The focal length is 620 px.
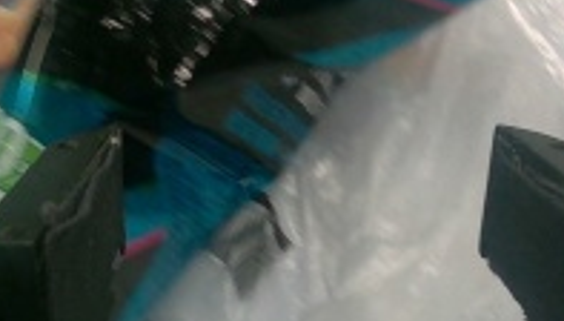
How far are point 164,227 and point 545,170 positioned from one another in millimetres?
101

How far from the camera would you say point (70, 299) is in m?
0.074

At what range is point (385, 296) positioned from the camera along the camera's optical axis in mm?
189

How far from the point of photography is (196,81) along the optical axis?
5.94 inches

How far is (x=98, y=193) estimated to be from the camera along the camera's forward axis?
0.273ft

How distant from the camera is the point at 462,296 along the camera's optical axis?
0.186 m

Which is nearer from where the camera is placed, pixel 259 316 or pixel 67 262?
pixel 67 262

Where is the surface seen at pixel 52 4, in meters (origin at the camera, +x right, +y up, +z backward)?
(-0.056, 0.038, -0.147)

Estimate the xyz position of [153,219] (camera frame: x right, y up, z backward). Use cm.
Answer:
(-3.3, -1.5, -16.0)

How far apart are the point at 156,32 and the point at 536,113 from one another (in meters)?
0.128

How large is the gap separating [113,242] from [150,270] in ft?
0.244

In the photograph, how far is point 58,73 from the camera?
0.149m

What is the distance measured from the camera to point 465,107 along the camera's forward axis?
0.687ft

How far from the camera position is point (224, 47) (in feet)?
0.485

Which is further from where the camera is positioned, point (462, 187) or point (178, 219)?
point (462, 187)

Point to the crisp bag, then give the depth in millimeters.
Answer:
(247, 35), 148 millimeters

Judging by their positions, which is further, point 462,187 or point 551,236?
point 462,187

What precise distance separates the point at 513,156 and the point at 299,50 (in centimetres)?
7.3
